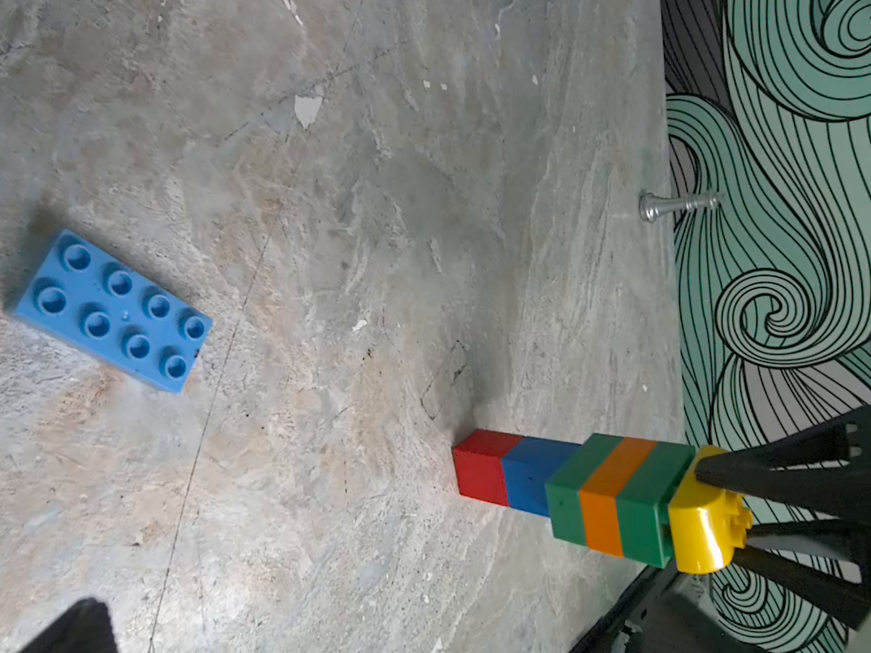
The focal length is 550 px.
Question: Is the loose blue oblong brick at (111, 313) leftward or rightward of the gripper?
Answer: left

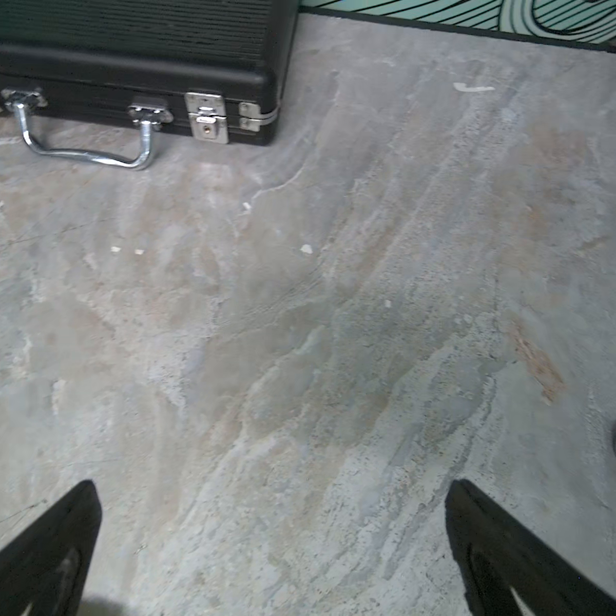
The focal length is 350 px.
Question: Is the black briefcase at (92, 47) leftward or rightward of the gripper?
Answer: left

